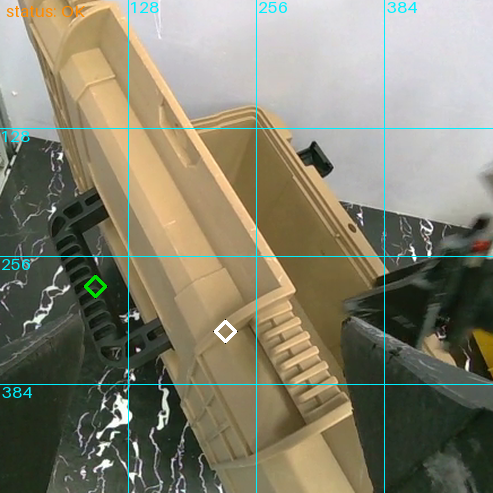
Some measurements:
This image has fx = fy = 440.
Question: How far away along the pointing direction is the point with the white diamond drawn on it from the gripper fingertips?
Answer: 26 millimeters

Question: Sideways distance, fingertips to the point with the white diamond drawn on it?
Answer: 6 millimeters right

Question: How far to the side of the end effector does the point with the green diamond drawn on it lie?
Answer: 91 millimeters left

